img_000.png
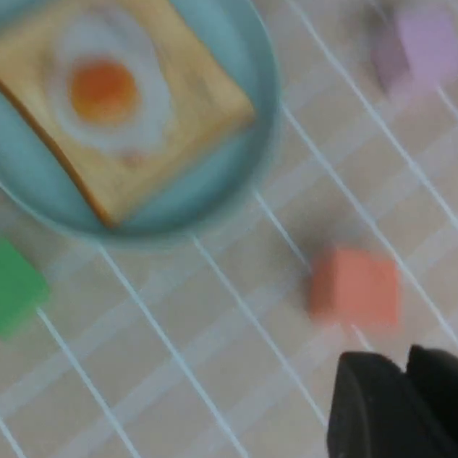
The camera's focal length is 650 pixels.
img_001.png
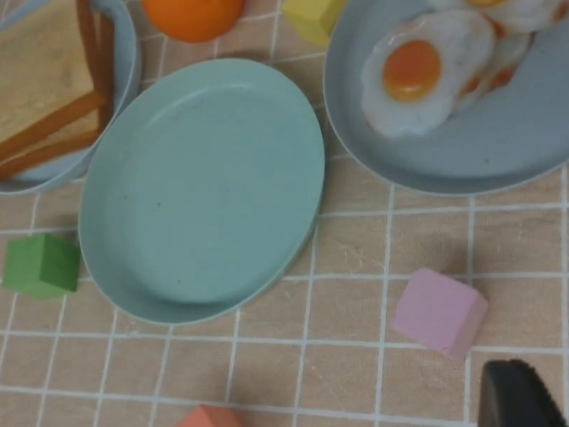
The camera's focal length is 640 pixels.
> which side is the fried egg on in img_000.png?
Left.
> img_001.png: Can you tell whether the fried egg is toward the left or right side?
Right.
